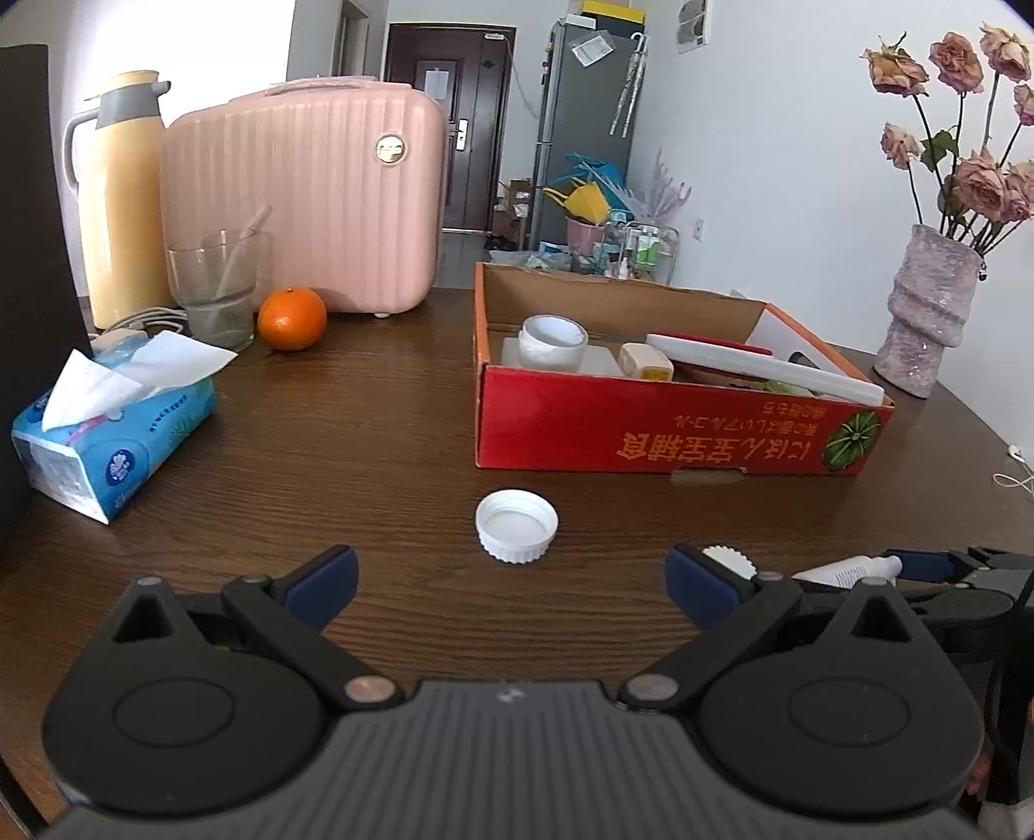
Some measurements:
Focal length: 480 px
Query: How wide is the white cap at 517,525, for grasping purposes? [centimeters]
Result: That'd be about 4.3 cm.
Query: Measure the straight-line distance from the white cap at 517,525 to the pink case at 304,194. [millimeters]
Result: Straight line: 370 mm.
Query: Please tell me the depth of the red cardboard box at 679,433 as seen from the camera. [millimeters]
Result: 297 mm or so.
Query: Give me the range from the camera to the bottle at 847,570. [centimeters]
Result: Roughly 21.4 cm.
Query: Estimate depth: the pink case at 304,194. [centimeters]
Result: Roughly 39.3 cm from the viewpoint.
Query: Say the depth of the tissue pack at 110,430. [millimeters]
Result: Looks like 212 mm.
